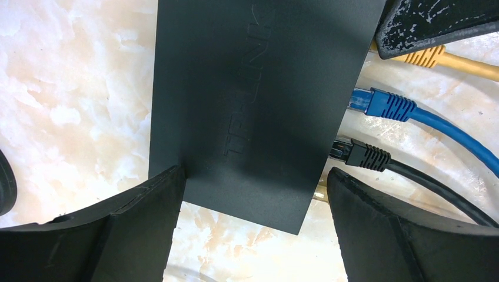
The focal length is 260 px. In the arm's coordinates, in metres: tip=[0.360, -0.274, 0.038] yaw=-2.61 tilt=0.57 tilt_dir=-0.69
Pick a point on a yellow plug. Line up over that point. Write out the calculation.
Yellow plug: pixel (426, 58)
Spot straight below the gripper: (253, 174)
Offset right in the picture ≈ 0.079 m
Offset up in the picture ≈ 0.066 m
Picture right, in the arm's axes = (cos(yaw), sin(yaw)) = (cos(-2.61), sin(-2.61)) = (-0.862, -0.507)
Picture up, in the arm's axes = (-sin(yaw), cos(yaw)) = (0.507, -0.862)
Move = offset right · picture right + offset up · picture up = 0.079 · (-0.862, -0.507) + 0.066 · (0.507, -0.862) = (-0.035, -0.097) m
Target = tip + move = (0.360, -0.274) + (-0.035, -0.097) = (0.325, -0.371) m
Distance to move = √((-0.035)² + (-0.097)²) = 0.103 m
Lined up before moving (within 0.02 m)? 0.103 ≥ 0.02, so no
